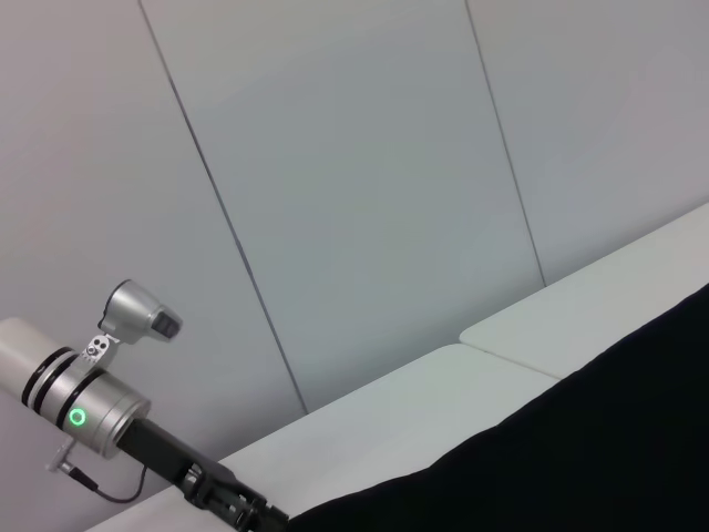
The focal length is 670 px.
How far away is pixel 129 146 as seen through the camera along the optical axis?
76.5 cm

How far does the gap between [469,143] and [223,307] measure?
38.8 cm

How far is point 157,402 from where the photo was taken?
0.827 meters

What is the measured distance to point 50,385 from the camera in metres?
0.519

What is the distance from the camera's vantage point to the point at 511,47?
89.2cm

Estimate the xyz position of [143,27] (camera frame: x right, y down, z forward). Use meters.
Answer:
(-0.239, -0.267, 0.746)

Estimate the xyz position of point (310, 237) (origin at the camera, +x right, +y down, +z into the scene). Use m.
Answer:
(-0.064, -0.040, 0.853)

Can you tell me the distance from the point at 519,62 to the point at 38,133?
1.961ft

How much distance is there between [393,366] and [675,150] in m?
0.534

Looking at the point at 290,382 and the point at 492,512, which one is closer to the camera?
the point at 492,512

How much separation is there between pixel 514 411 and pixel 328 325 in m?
0.305

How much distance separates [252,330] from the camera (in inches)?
33.52

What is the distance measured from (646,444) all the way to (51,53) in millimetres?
692

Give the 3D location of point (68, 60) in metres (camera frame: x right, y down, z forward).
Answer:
(-0.315, -0.225, 0.729)

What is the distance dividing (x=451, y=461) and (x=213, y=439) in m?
0.373

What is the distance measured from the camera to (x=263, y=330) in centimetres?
85.6

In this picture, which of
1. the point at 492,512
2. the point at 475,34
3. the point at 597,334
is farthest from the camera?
the point at 475,34

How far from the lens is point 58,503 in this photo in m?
0.783

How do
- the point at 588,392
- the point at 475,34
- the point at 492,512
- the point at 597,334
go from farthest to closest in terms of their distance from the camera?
the point at 475,34 > the point at 597,334 > the point at 588,392 > the point at 492,512

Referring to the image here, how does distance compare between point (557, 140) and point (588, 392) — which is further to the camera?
point (557, 140)

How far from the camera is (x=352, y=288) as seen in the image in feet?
2.901

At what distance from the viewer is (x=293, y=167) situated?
829 millimetres

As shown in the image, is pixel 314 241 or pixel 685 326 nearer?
pixel 685 326
